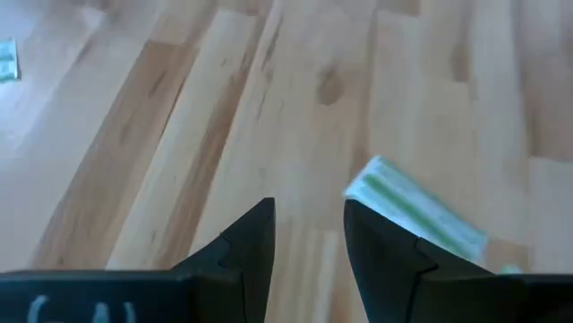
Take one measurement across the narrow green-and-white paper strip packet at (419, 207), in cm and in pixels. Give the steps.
Actual size ≈ 9.4 cm
Edge pixels: (358, 174), (486, 244)
Size in pixels = √((486 - 358)² + (244 - 174)²) = 146 px
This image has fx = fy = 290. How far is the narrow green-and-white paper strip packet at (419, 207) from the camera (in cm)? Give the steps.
Distance from the camera = focal length · actual size / size in pixels = 290 · 9.4 / 146 = 18.7 cm
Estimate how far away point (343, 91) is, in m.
0.226
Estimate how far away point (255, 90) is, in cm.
22.0
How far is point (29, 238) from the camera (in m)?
0.170
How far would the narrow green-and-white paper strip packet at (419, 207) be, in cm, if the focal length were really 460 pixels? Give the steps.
Distance from the camera = focal length · actual size / size in pixels = 460 · 9.4 / 146 = 29.6 cm
